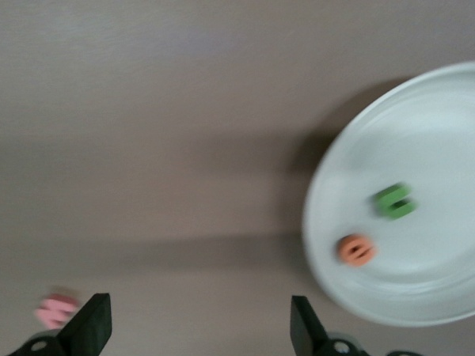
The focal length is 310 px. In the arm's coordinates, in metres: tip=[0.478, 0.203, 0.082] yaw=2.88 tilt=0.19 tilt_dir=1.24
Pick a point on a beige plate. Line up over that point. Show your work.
Beige plate: at (443, 118)
Going straight down, the gripper lands at: (210, 231)
Offset right in the picture ≈ 0.167 m
Offset up in the picture ≈ 0.089 m
Picture right, in the arm's axes = (cos(yaw), sin(yaw)) = (cos(2.88), sin(2.88)) = (-0.966, 0.259)
Picture up, in the arm's axes = (-sin(yaw), cos(yaw)) = (-0.259, -0.966)
Move = offset right × picture right + offset up × picture up = 0.167 × (-0.966, 0.259) + 0.089 × (-0.259, -0.966) = (-0.184, -0.043) m
Target = tip + move = (0.478, 0.203) + (-0.184, -0.043) = (0.294, 0.160) m
Length of the move = √((-0.184)² + (-0.043)²) = 0.189 m
Lined up to begin with (within 0.02 m)? 0.189 ≥ 0.02, so no
